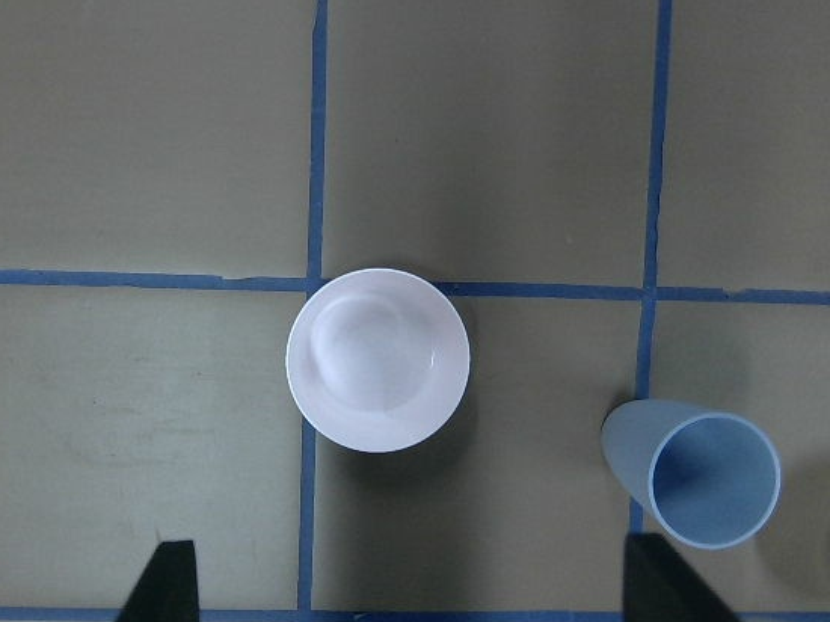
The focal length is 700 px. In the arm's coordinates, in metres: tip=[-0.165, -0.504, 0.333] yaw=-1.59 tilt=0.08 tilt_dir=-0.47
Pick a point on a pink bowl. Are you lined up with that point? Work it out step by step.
Pink bowl: pixel (379, 360)
Where the gripper would land: (353, 365)
Offset right in the image ~ 0.019 m
Offset up in the image ~ 0.003 m
Image right, in the arm's axes = (cos(yaw), sin(yaw)) = (cos(-1.59), sin(-1.59)) = (-0.019, -1.000)
Image up, in the arm's axes = (-sin(yaw), cos(yaw)) = (1.000, -0.019)
Move = offset right * image right + offset up * image up = 0.019 * (-0.019, -1.000) + 0.003 * (1.000, -0.019) = (0.003, -0.019) m
Target = tip + move = (-0.165, -0.504) + (0.003, -0.019) = (-0.162, -0.523) m
Length of the move = sqrt(0.003**2 + (-0.019)**2) = 0.019 m
Lined up (within 0.02 m)? 0.019 < 0.02, so yes
